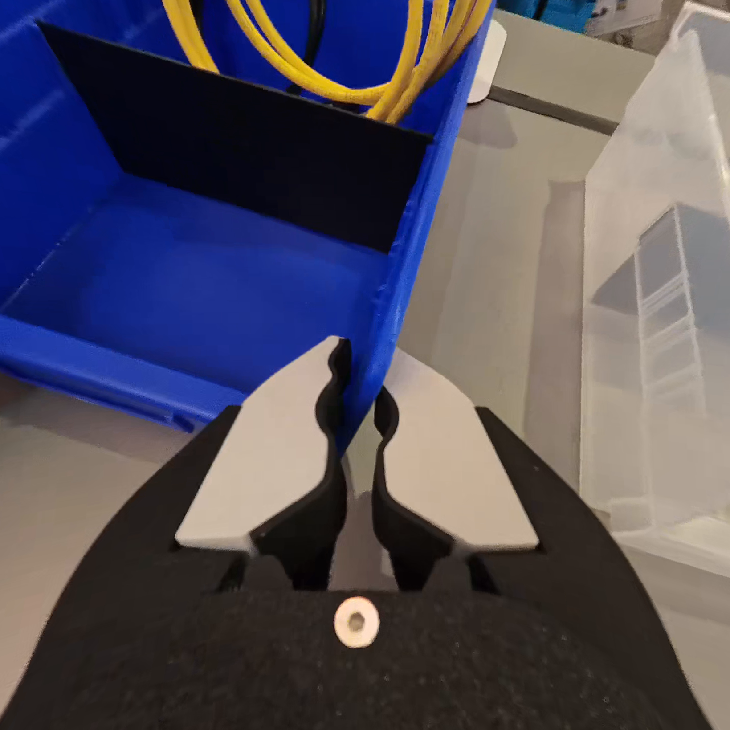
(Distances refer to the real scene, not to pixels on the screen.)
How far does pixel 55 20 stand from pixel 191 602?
27.4cm

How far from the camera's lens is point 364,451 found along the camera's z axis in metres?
0.182

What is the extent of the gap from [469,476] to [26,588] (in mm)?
183

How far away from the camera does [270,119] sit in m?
0.178

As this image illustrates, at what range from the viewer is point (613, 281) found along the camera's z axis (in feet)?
0.696

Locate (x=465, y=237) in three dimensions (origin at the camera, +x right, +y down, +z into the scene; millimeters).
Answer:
(71, -90, 257)

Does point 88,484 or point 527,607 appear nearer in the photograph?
point 527,607

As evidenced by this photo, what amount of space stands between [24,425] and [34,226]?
10.7 cm

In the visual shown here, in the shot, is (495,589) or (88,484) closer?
(495,589)

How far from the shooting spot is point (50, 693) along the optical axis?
44 millimetres

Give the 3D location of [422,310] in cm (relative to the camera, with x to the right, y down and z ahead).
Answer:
(3.6, -3.4, 22.5)

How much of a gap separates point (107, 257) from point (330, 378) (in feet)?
0.618

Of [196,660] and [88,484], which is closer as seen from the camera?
[196,660]

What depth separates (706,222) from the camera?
0.486ft

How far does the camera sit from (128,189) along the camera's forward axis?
9.12 inches

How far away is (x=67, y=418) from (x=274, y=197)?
0.534ft

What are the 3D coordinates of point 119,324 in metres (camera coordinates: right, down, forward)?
(-0.133, -0.022, 0.193)

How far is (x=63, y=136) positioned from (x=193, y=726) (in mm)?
268

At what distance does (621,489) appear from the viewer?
0.514 ft

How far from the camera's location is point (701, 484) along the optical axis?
0.117m

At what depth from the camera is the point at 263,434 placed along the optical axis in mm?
84
